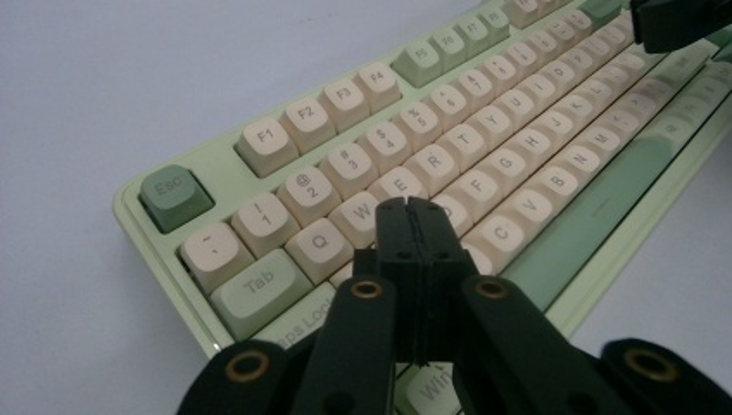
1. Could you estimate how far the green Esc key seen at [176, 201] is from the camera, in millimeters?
124 millimeters
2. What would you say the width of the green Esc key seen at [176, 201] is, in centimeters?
1.8 centimeters
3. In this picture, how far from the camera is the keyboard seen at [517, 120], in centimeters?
17.0 centimeters
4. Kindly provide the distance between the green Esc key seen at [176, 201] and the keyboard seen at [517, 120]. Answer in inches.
5.7 inches
